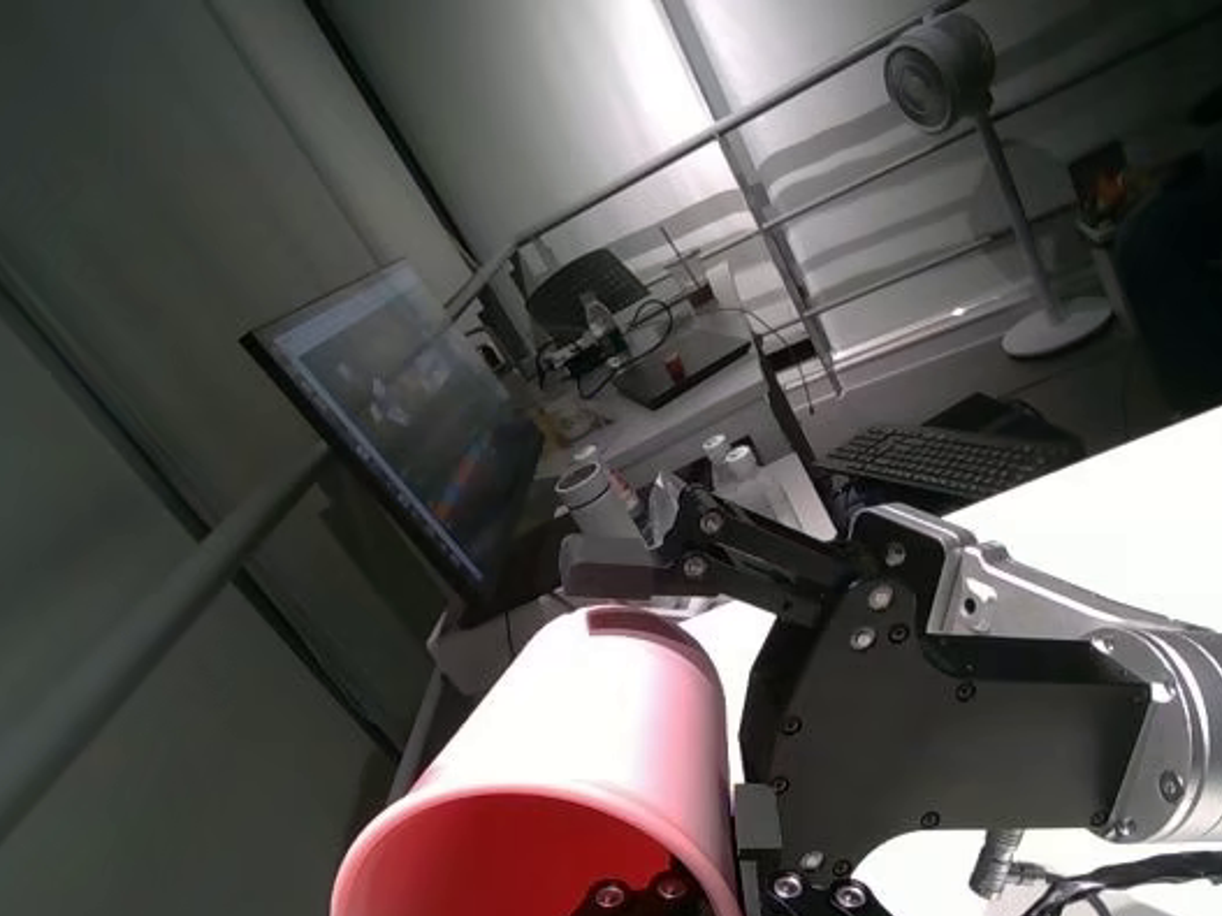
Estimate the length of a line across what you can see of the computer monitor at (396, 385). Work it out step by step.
Physical span: about 35.9 cm
Opposite edges: (322, 300), (514, 523)
Span in the image = sqrt((514 - 322)^2 + (523 - 300)^2) = 294 px
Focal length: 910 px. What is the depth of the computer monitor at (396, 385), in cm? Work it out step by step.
Distance from the camera = focal length * physical span / span in the image = 910 * 35.9 / 294 = 111.1 cm
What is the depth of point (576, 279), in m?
2.937
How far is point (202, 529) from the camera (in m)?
1.296
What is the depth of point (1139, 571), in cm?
57.8
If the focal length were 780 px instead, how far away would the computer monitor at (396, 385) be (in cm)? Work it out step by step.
Distance from the camera = focal length * physical span / span in the image = 780 * 35.9 / 294 = 95.2 cm
